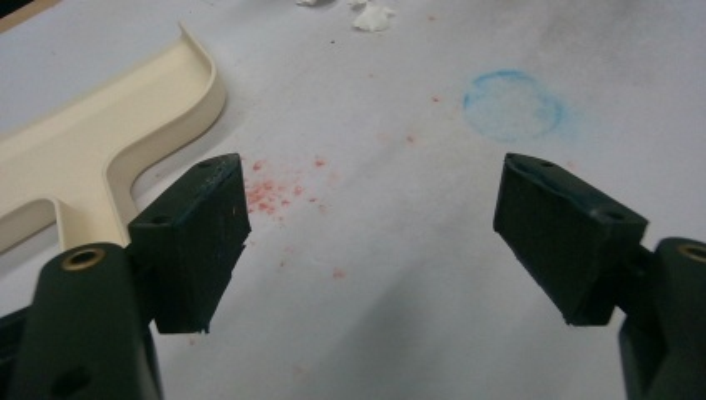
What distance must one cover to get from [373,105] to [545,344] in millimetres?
134

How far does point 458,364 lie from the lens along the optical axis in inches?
4.83

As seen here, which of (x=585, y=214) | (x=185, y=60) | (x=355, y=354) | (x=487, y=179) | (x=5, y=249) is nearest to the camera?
(x=585, y=214)

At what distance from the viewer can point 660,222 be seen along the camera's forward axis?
0.137m

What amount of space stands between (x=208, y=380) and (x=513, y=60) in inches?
8.21

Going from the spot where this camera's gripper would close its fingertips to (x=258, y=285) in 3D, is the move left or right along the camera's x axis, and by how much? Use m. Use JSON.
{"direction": "left", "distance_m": 0.044}

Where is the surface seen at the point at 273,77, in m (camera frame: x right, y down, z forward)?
(-0.048, -0.075, 0.220)

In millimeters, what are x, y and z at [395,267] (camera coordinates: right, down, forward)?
(17, 27, 144)

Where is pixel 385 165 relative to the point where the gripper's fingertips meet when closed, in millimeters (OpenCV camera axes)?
(11, -12, 64)

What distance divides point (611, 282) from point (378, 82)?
0.515 ft

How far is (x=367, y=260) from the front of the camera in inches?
5.81

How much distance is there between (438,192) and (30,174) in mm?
231

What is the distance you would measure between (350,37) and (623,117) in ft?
0.510

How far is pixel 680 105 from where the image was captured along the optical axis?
163mm

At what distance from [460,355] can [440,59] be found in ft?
0.513

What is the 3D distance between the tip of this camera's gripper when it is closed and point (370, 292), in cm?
5.2

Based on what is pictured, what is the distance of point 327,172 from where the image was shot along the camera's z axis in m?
0.175

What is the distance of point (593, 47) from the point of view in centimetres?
19.0

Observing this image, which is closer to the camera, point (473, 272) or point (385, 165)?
point (473, 272)

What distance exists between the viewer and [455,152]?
0.169 metres

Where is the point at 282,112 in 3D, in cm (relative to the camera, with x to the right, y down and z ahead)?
(-4.0, -4.9, 20.2)

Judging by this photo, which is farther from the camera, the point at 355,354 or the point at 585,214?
the point at 355,354

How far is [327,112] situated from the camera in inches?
7.73

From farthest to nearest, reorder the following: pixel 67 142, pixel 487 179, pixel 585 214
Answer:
pixel 67 142, pixel 487 179, pixel 585 214

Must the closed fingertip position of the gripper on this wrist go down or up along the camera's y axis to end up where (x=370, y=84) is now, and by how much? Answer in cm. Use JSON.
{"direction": "up", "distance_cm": 6.0}

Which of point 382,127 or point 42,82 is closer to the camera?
point 382,127

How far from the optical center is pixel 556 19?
207mm
